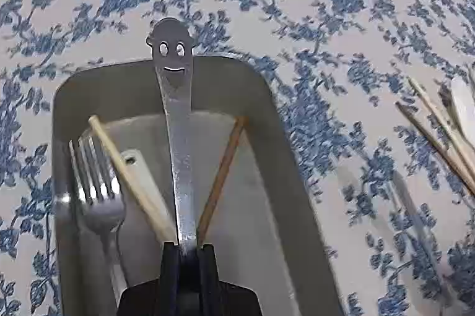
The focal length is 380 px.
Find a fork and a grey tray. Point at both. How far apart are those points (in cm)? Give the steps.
Fork: pixel (98, 188), depth ≈ 21.5 cm
Grey tray: pixel (267, 241), depth ≈ 22.2 cm
Gap across the image ≈ 10.4 cm
Depth gap = 22.2 - 21.5 = 0.7 cm
Straight-line distance = √(gap across the image² + depth gap²) = √(10.4² + 0.7²) = 10.4 cm
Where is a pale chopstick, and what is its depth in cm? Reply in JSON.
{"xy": [163, 224], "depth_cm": 19.5}
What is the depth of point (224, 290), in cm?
9.6
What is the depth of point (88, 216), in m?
0.213
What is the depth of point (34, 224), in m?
0.217
